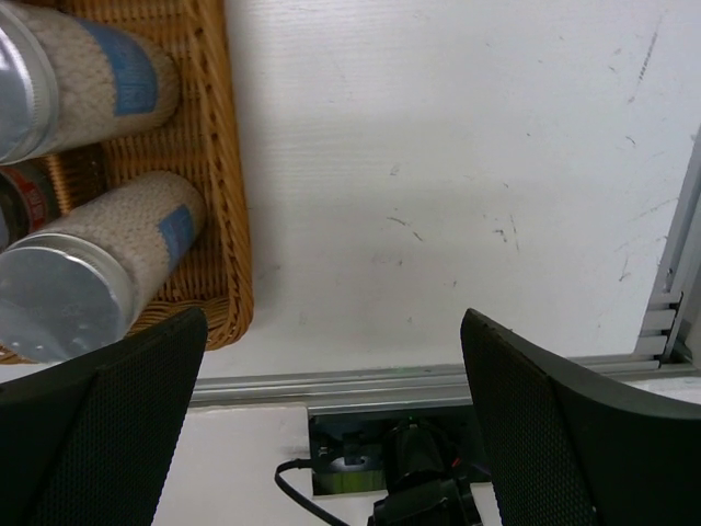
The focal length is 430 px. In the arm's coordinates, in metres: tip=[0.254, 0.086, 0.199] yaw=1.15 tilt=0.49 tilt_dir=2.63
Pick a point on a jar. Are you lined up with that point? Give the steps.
Jar: pixel (79, 279)
Going straight down, the gripper lands at: (330, 194)
Error right in the picture ≈ -0.102 m
Error up in the picture ≈ 0.003 m
Picture right, in the arm's axes = (cos(yaw), sin(yaw)) = (cos(1.15), sin(1.15)) = (0.408, 0.913)
Picture up, in the arm's axes = (-sin(yaw), cos(yaw)) = (-0.913, 0.408)
Move = error right × picture right + error up × picture up = -0.102 × (0.408, 0.913) + 0.003 × (-0.913, 0.408) = (-0.044, -0.092) m
Goal = tip + move = (0.254, 0.086) + (-0.044, -0.092) = (0.210, -0.006) m
Length of the move = √((-0.044)² + (-0.092)²) = 0.102 m
Lined up (within 0.02 m)? 0.102 ≥ 0.02, so no
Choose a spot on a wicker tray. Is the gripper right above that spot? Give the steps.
Wicker tray: pixel (195, 147)
Going straight down, the gripper lands at: (330, 194)
Error right in the picture ≈ -0.095 m
Error up in the picture ≈ 0.035 m
Picture right, in the arm's axes = (cos(yaw), sin(yaw)) = (cos(1.15), sin(1.15)) = (0.408, 0.913)
Picture up, in the arm's axes = (-sin(yaw), cos(yaw)) = (-0.913, 0.408)
Move = error right × picture right + error up × picture up = -0.095 × (0.408, 0.913) + 0.035 × (-0.913, 0.408) = (-0.071, -0.072) m
Goal = tip + move = (0.254, 0.086) + (-0.071, -0.072) = (0.183, 0.014) m
Length of the move = √((-0.071)² + (-0.072)²) = 0.101 m
Lined up (within 0.02 m)? 0.101 ≥ 0.02, so no
